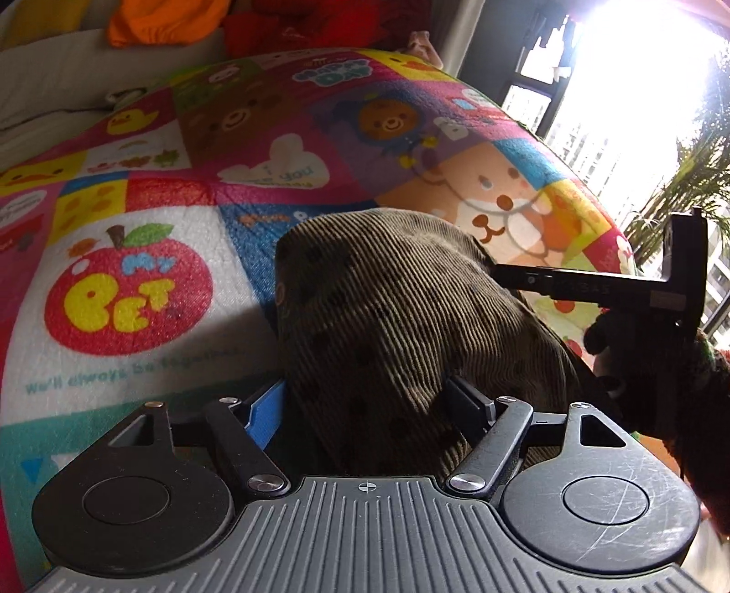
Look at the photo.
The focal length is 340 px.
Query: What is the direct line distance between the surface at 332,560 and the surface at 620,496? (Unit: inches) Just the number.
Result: 2.3
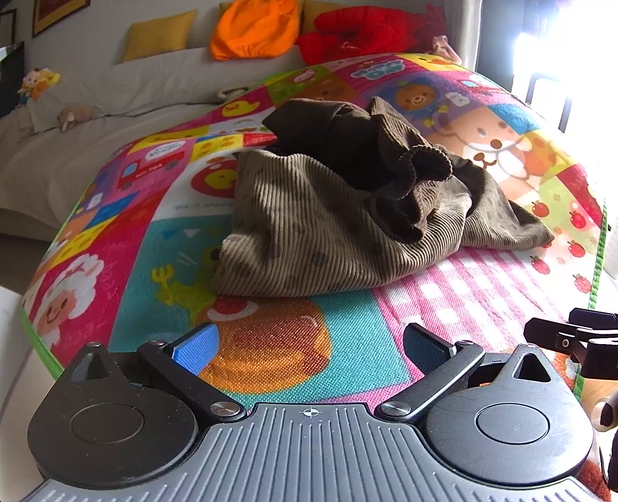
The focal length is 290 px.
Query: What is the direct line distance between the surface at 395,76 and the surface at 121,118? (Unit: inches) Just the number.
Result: 44.5
